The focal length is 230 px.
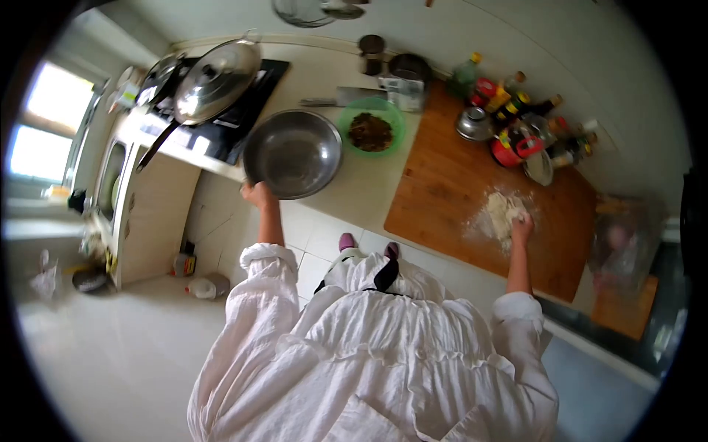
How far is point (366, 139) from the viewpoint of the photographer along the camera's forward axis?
0.65 metres

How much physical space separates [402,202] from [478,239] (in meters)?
0.27

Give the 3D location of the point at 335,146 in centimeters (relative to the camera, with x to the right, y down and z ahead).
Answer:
(-5.3, -24.7, 67.4)

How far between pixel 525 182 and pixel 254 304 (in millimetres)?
876

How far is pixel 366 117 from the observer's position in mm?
639

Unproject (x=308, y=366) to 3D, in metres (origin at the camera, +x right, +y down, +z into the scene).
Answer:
(-0.041, 0.131, 0.176)

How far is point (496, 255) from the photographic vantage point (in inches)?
24.85

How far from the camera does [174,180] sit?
0.84 meters

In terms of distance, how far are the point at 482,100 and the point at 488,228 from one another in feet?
1.38

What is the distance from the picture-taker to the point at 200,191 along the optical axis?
143.9 cm

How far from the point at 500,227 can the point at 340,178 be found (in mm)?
538

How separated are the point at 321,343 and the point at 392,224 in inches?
19.32

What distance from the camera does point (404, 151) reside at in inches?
25.33

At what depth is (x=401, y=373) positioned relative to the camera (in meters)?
0.17

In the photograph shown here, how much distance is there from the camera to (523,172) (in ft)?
2.06

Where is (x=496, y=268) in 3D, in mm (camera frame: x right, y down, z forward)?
(479, 145, 637)

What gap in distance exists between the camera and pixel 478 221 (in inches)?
24.78
